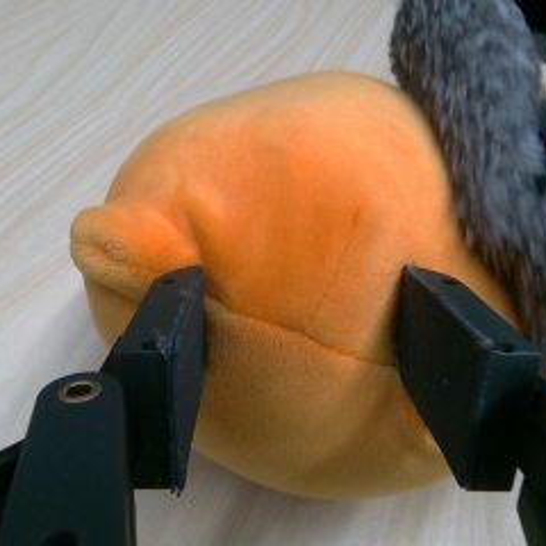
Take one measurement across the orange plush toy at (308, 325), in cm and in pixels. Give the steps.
Actual size ~ 9.8 cm
Endpoints: (205, 106), (388, 493)
Size in pixels = sqrt((388 - 205)**2 + (493 - 106)**2) = 428 px
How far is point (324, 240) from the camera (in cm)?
9.5
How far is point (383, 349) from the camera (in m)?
0.098
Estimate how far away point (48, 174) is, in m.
0.233
